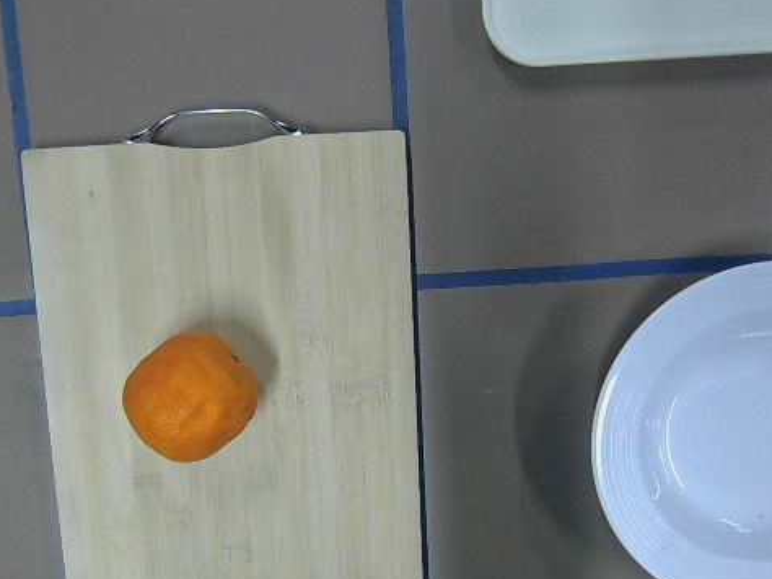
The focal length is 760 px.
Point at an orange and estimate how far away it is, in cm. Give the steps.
Location: (193, 397)
Opposite edges: (144, 443), (234, 353)
Size in pixels = sqrt((234 - 144)^2 + (443 - 353)^2) = 127 px
True size: about 7.1 cm
Distance from the camera = focal length * true size / size in pixels = 760 * 7.1 / 127 = 42.5 cm
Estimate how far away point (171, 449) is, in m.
0.425
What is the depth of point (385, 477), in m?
0.493
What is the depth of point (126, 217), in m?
0.469
